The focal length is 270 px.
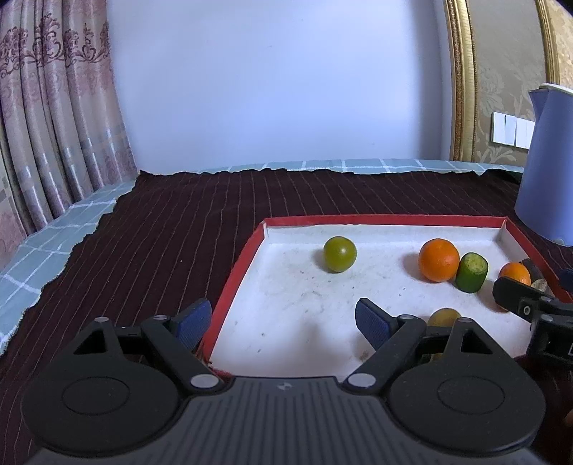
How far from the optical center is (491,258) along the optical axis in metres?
0.239

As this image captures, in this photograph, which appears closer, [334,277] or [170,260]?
[334,277]

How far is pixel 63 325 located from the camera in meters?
0.218

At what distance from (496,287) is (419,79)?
2.281 feet

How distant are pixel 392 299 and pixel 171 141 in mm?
971

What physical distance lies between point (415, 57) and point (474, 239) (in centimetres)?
62.4

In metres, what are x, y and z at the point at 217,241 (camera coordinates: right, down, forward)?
(-0.086, 0.005, 0.336)

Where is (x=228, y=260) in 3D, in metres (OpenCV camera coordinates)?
(-0.063, 0.026, 0.300)

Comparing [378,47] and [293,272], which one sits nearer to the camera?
[293,272]

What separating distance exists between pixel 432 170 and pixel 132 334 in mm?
582

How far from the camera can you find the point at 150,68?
0.764m

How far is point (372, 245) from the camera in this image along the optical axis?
28.9cm

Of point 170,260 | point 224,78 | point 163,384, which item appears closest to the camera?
point 163,384

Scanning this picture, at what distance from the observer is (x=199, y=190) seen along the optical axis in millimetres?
498

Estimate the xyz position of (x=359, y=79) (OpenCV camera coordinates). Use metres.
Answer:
(0.220, -0.463, 0.664)

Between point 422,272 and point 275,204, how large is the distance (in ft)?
0.802

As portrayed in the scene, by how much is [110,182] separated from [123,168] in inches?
4.01

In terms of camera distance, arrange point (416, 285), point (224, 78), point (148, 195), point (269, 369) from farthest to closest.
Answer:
point (224, 78), point (148, 195), point (416, 285), point (269, 369)

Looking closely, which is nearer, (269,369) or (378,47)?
(269,369)

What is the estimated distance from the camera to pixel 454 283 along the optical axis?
0.222 meters

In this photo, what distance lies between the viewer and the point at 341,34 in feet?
1.955

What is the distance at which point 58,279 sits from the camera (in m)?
0.293

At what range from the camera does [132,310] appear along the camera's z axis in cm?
24.0
